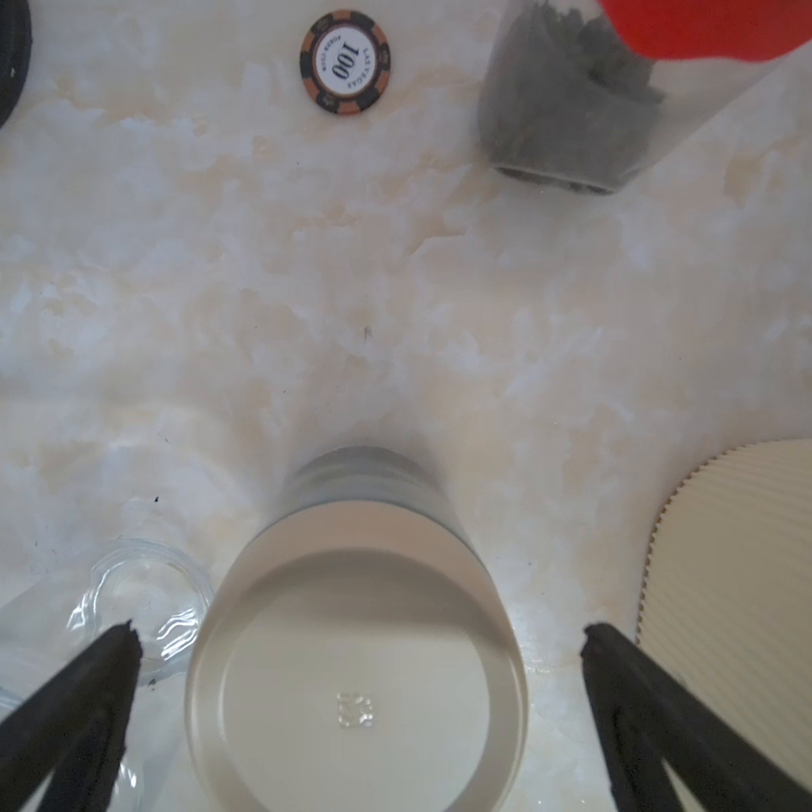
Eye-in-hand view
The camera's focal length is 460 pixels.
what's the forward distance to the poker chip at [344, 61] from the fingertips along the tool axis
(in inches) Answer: 7.0 in along the approach axis.
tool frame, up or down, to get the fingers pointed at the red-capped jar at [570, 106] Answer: The gripper should go up.
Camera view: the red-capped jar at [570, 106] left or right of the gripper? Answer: Right for the red-capped jar at [570, 106].
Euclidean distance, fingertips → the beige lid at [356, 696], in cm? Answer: I'd put it at 1.7 cm.
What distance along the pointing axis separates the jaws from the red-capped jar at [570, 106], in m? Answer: Approximately 0.088 m.
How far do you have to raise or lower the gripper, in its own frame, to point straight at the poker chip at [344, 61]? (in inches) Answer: Move 4.7 in up.
